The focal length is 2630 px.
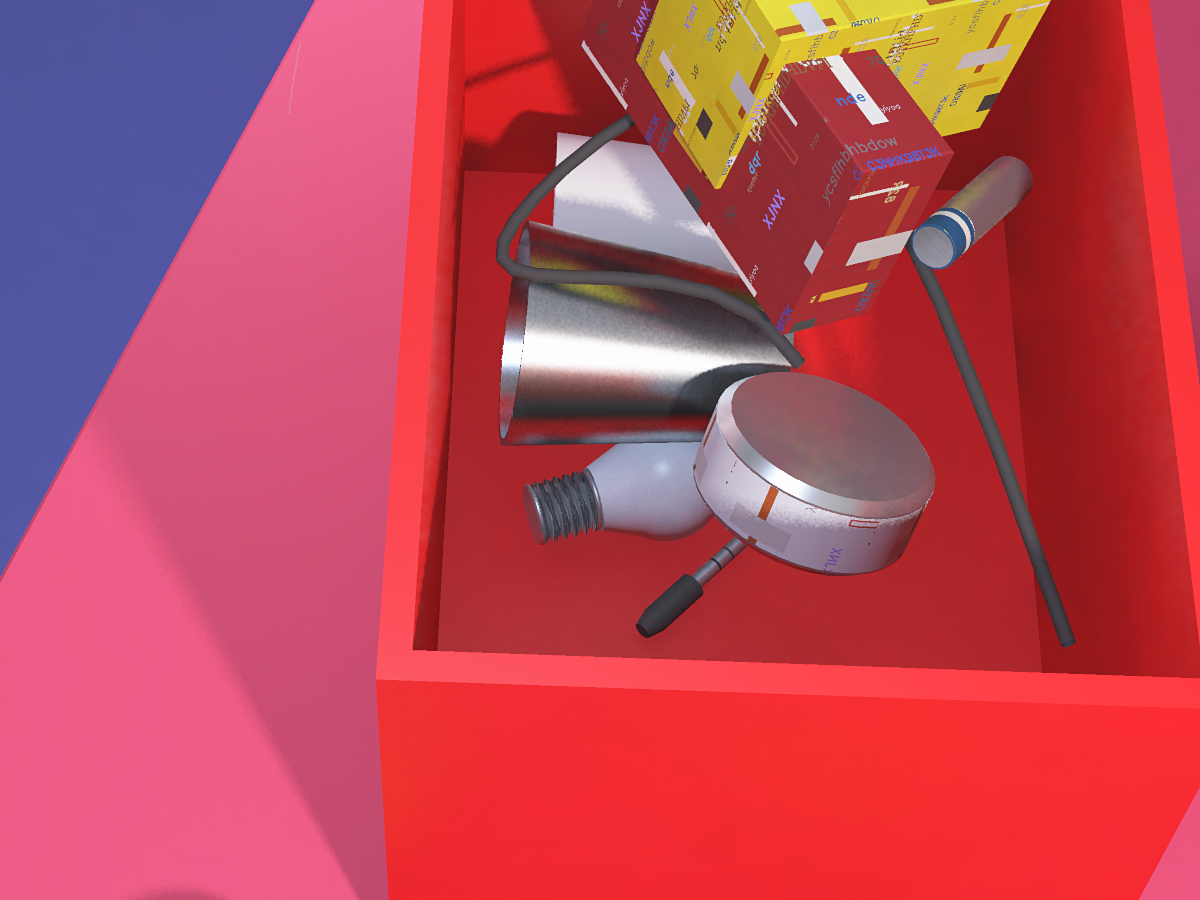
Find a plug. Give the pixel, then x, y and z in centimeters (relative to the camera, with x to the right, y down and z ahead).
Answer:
[685,592], at (3.4, 5.6, 104.2)

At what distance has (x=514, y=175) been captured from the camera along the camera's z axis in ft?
3.827

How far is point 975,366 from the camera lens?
112.1cm

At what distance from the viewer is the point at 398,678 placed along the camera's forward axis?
78.4 cm

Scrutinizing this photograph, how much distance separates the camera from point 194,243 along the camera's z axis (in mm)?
1142

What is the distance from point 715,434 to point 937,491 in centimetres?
16.8

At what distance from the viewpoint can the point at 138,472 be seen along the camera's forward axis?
1.077 m

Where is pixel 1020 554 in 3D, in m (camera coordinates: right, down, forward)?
(0.171, 0.043, 1.071)

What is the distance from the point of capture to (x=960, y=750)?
81.7 cm

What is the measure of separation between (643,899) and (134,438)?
31.2cm

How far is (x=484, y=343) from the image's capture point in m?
1.116

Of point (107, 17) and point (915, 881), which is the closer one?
point (915, 881)

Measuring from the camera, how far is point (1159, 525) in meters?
0.859

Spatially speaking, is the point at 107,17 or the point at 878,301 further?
the point at 107,17

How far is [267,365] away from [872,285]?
28.9 cm

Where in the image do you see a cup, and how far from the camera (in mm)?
(619, 347), 981 mm

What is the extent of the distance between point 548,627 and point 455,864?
16.6 cm

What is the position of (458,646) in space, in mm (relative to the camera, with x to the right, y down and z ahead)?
(-56, 77, 1037)

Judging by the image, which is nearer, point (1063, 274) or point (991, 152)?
point (1063, 274)
